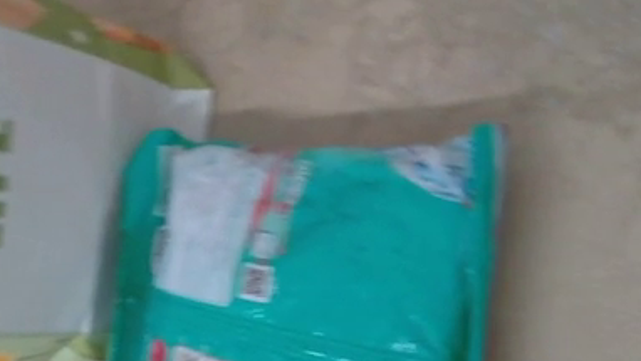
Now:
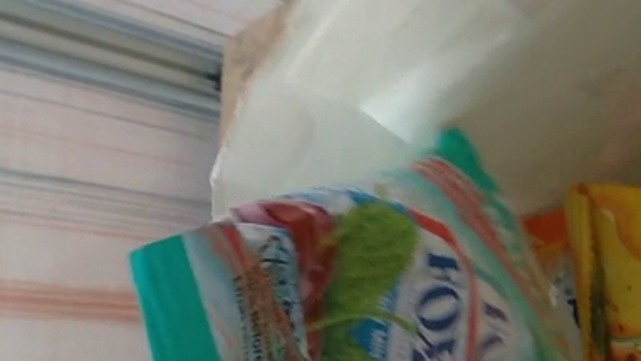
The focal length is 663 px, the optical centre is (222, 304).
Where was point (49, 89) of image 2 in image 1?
out of view
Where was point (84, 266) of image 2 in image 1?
out of view
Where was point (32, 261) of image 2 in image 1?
out of view
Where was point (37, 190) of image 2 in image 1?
out of view
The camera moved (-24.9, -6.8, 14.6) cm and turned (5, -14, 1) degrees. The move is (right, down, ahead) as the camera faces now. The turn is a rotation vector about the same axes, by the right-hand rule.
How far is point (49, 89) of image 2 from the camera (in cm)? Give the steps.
In image 1: out of view, so can't triangulate
Estimated depth ≈ 63.8 cm
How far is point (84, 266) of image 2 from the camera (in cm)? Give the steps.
In image 1: out of view, so can't triangulate
Estimated depth ≈ 65.5 cm
